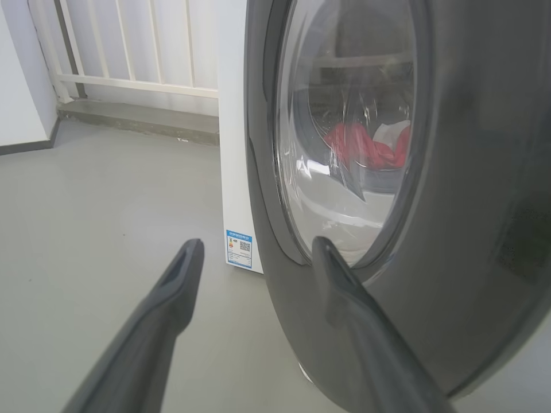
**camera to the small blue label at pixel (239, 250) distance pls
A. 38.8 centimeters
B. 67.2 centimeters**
B. 67.2 centimeters

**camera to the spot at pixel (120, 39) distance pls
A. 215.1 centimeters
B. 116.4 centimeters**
B. 116.4 centimeters

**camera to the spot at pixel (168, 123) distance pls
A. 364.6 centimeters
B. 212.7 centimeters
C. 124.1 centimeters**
C. 124.1 centimeters

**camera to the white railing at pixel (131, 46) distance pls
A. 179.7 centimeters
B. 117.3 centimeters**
B. 117.3 centimeters

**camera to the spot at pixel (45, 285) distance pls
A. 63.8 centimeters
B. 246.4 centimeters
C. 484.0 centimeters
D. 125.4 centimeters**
A. 63.8 centimeters

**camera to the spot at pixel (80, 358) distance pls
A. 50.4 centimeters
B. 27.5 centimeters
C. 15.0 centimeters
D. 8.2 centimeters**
A. 50.4 centimeters

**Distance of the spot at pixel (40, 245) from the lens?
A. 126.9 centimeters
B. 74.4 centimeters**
B. 74.4 centimeters

